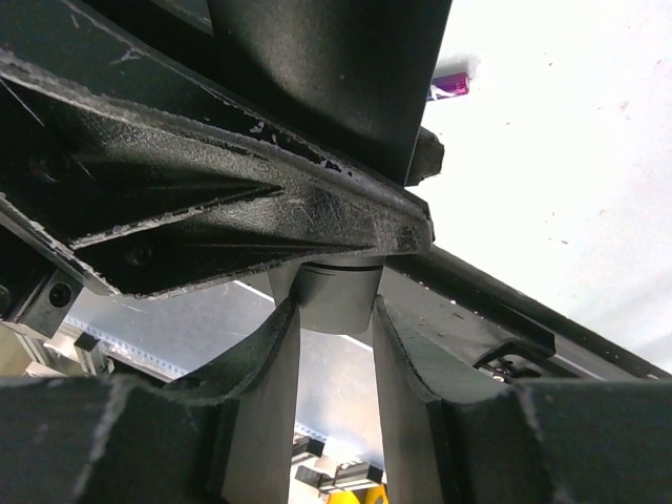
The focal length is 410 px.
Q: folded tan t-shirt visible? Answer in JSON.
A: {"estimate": false}
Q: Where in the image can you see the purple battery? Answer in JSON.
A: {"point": [448, 84]}
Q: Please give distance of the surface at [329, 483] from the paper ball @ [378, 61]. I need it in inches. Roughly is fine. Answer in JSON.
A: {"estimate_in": null}
